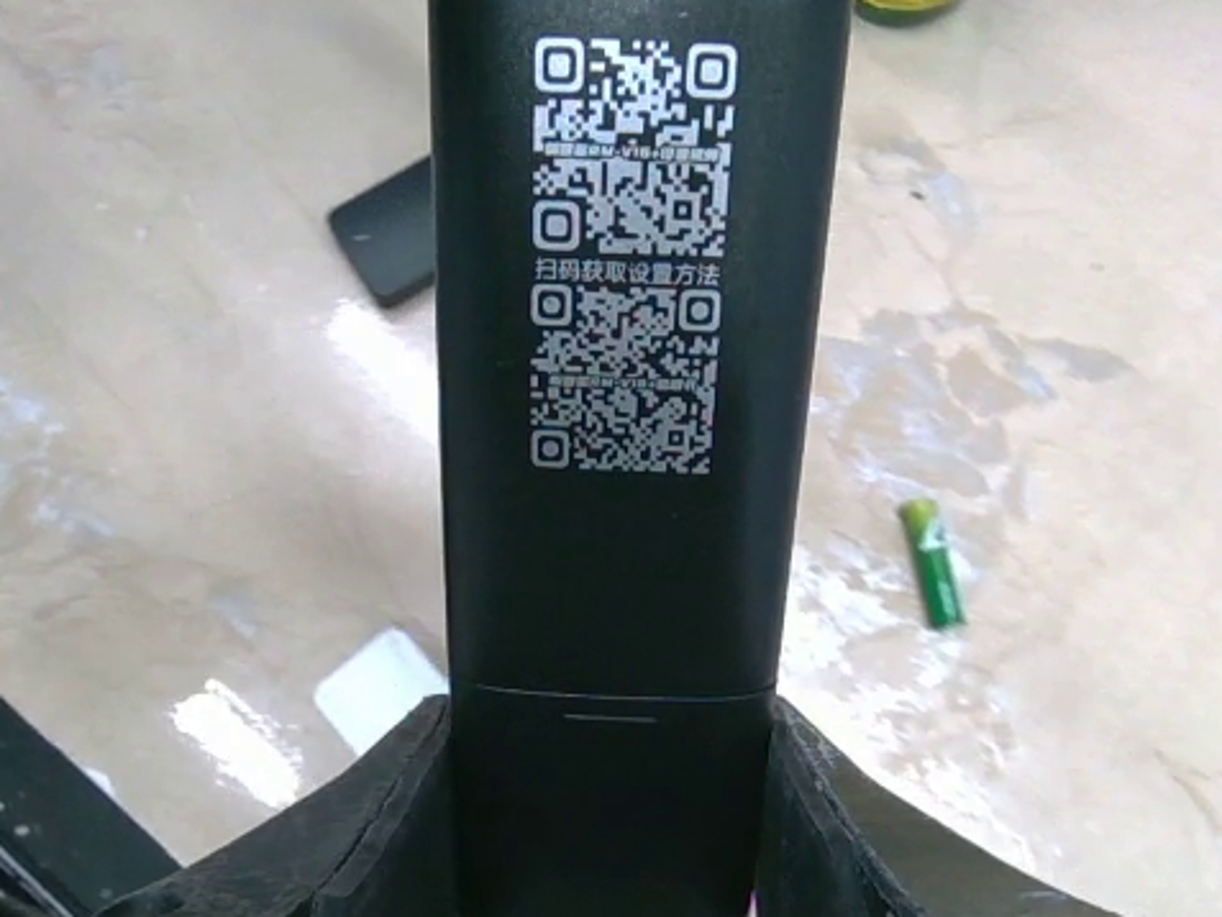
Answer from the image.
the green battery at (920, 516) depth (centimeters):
33.3
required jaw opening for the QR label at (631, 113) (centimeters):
1.8
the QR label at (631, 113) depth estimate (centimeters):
9.0
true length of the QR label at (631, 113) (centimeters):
3.9
